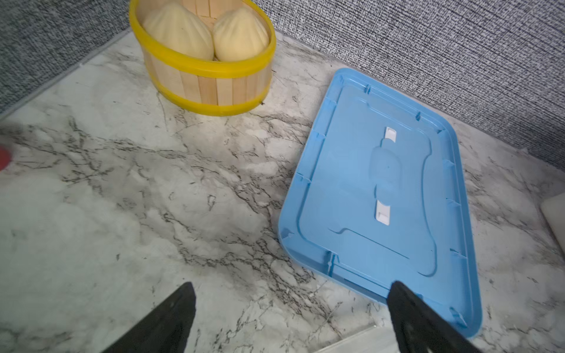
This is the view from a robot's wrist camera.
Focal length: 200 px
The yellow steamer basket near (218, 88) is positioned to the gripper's left.
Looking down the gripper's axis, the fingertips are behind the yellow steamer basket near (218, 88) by 0.186 metres.
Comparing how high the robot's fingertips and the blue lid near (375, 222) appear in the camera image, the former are lower.
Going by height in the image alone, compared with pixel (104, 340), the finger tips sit higher.
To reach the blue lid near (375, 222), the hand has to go right.
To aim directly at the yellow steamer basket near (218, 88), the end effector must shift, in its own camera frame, up.
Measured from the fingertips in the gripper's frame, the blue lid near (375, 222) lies 0.106 metres right, 0.064 metres down and 0.133 metres forward.
